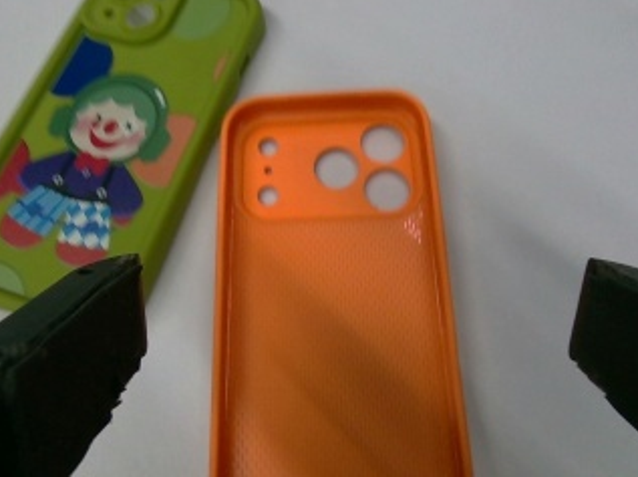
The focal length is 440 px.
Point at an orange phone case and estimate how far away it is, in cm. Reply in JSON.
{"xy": [339, 294], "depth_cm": 14.6}
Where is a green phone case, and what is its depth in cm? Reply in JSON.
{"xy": [89, 145], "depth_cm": 16.1}
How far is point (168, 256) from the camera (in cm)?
15.6
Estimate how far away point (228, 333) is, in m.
0.14
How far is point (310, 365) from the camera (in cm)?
13.9
